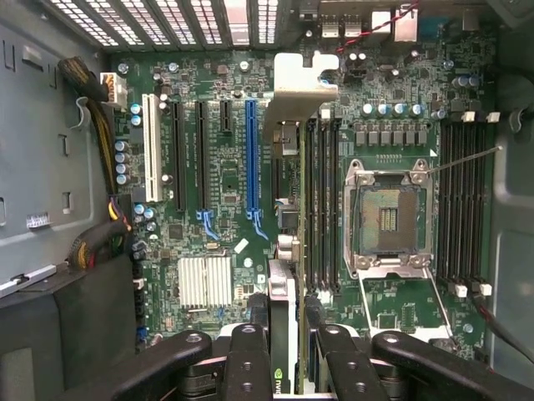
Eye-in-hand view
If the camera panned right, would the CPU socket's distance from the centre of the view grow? no
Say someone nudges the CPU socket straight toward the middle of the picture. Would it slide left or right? left
